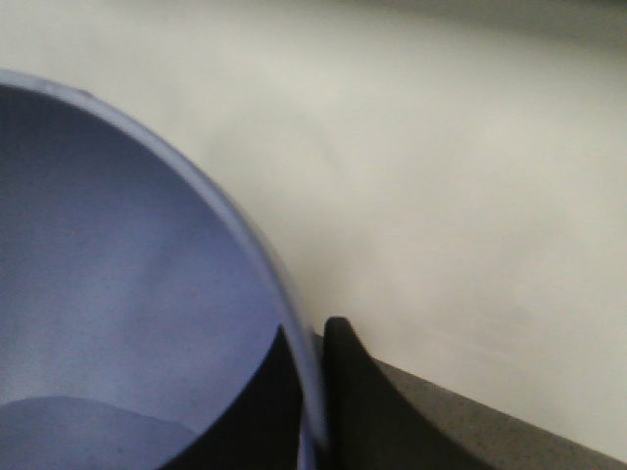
What distance separates the spot at (195, 307) from the camera, in cm? Format: JSON
Answer: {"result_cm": 13.6}
What distance separates the spot at (368, 337) from the camera, in cm? Format: JSON
Answer: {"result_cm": 40.4}
What distance separates the spot at (134, 295) from the camera, in cm? Format: JSON
Answer: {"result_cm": 13.8}
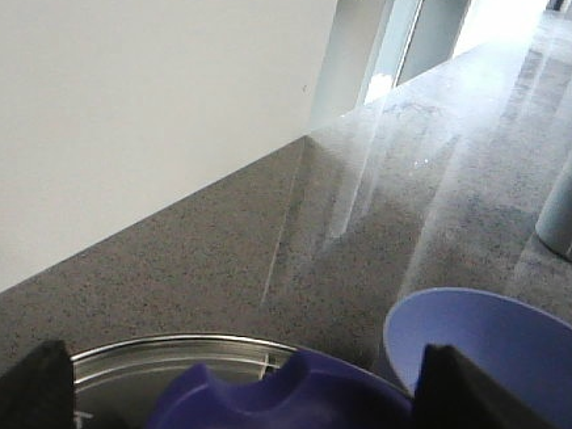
What distance separates the spot at (273, 303) from the camera, in cm? Format: JSON
Answer: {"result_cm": 47.8}
What distance separates the spot at (336, 425) from the camera, in cm? Format: JSON
Answer: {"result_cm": 13.5}
What distance separates the spot at (214, 156) from the camera, in cm? Format: JSON
Answer: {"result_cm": 60.5}
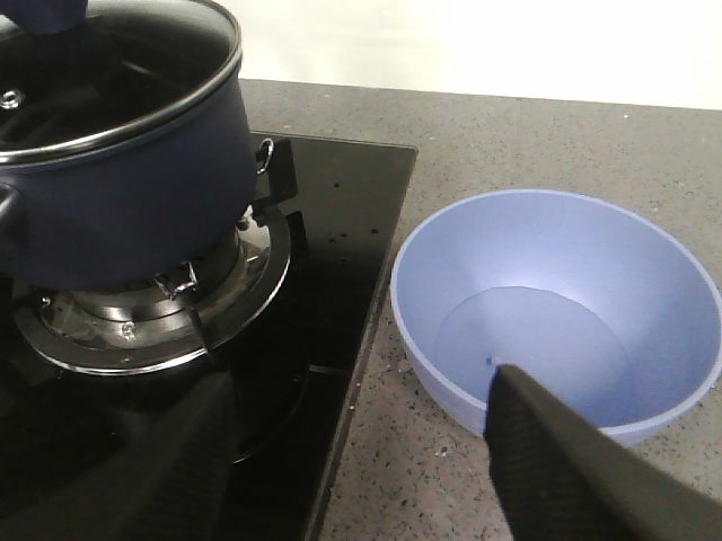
What distance separates the spot at (129, 116) from the camera, in cm? Format: JSON
Answer: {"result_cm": 23.8}
What distance separates the spot at (539, 423) from the camera, in cm? Format: JSON
Answer: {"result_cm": 8.8}
What distance separates the spot at (368, 142) from the camera, in cm? Format: JSON
Answer: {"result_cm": 47.9}
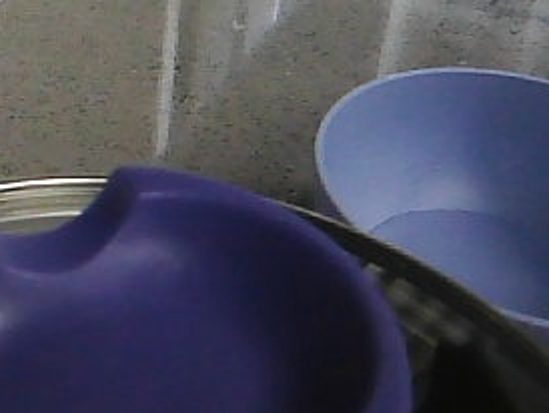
What distance separates the spot at (397, 161) from the camera, in cm? Format: JSON
Answer: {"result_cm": 42.3}
What distance separates the spot at (245, 21) from the camera, in cm? Format: JSON
Answer: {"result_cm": 56.8}
What distance separates the spot at (23, 21) from the camera, in cm? Format: JSON
Answer: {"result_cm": 53.1}
